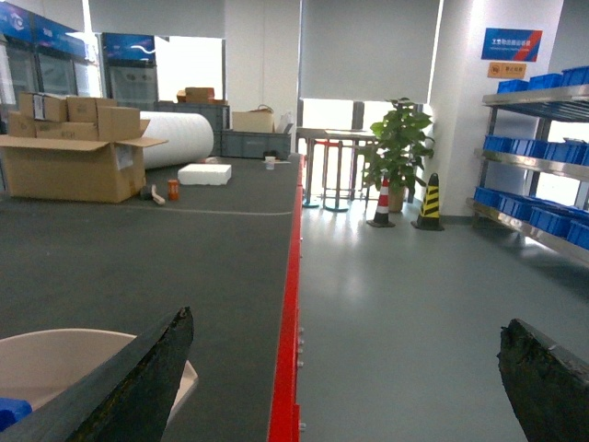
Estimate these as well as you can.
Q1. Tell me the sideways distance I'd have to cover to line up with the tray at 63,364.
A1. 23.2 centimeters to the left, approximately.

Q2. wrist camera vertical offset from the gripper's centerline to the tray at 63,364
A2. Approximately 21.1 centimeters down.

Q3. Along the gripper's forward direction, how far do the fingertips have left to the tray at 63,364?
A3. That'd be 15.3 centimeters.

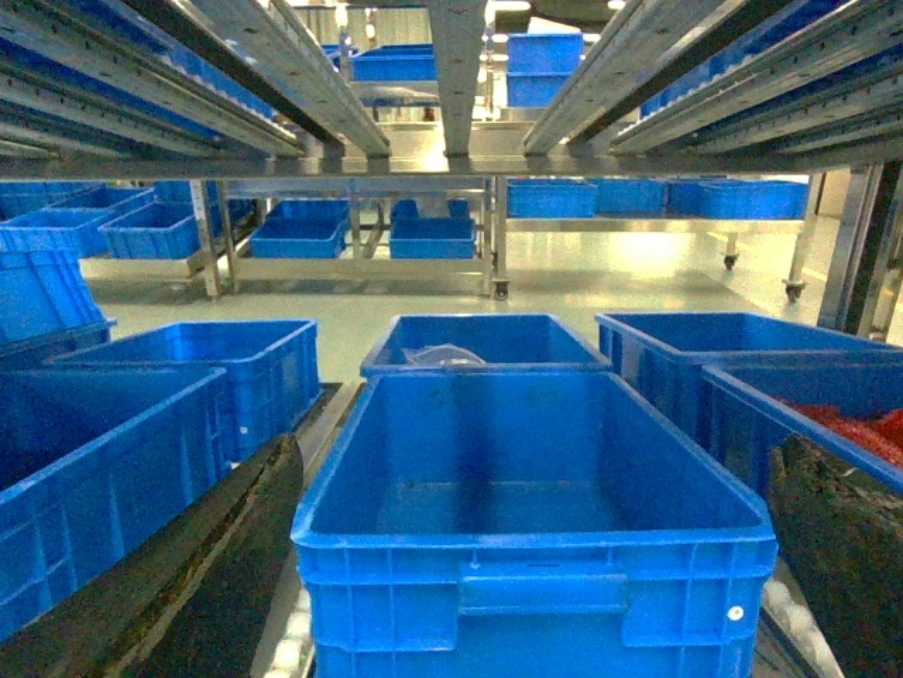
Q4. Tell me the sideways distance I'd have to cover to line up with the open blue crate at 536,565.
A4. 3.5 centimeters to the right, approximately.

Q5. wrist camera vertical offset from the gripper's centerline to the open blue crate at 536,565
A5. Approximately 21.7 centimeters down.

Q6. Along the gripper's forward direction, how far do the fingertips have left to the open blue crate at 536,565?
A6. That'd be 15.7 centimeters.

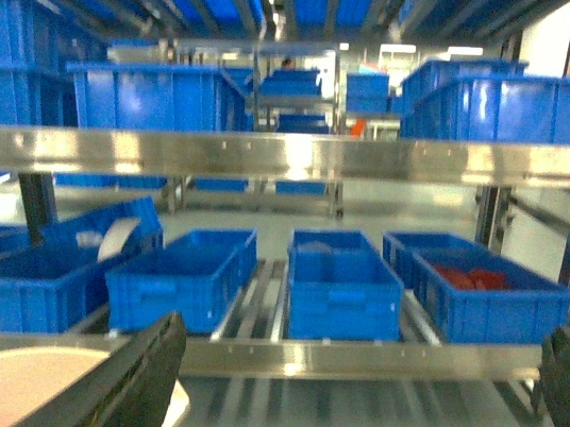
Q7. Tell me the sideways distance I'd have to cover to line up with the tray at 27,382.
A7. 23.3 centimeters to the left, approximately.

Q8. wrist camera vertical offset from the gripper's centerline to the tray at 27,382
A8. Approximately 20.2 centimeters down.

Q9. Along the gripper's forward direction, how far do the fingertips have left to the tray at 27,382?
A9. That'd be 14.5 centimeters.

